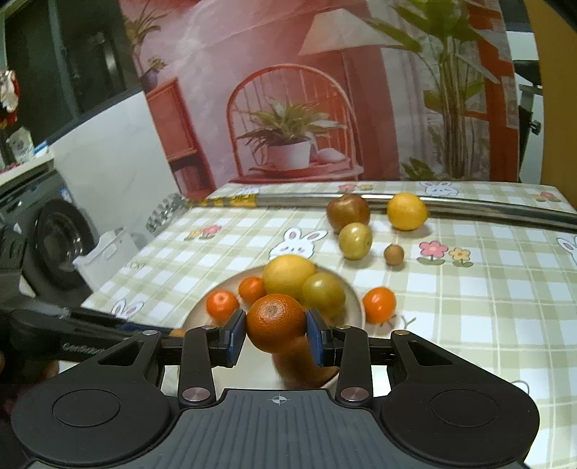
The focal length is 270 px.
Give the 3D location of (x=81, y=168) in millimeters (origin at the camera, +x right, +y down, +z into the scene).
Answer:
(-1132, -485, 1206)

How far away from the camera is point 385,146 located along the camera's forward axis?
683mm

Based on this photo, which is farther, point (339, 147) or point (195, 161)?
point (195, 161)

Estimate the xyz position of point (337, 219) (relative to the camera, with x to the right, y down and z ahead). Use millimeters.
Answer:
(86, -48, 380)

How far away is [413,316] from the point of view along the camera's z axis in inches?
9.86

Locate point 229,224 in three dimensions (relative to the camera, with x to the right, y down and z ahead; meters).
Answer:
(-0.099, -0.057, 0.546)

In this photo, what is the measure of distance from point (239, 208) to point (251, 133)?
1.149 feet

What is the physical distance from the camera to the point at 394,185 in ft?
1.701

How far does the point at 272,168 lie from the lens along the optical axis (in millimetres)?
860

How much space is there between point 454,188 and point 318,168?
0.442 m

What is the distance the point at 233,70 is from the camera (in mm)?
687

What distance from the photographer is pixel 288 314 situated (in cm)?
13.9

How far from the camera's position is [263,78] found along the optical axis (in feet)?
2.226

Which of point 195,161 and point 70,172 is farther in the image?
point 70,172

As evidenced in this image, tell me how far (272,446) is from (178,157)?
1071mm

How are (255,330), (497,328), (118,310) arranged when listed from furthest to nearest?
(118,310), (497,328), (255,330)

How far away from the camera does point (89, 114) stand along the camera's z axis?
1128mm

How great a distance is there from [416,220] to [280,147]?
0.572m

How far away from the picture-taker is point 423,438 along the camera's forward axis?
3.7 cm

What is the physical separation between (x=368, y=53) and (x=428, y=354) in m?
0.744

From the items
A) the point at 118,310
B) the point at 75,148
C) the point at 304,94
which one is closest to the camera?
the point at 118,310

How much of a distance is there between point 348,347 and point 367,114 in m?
0.733

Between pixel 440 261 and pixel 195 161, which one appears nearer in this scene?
pixel 440 261
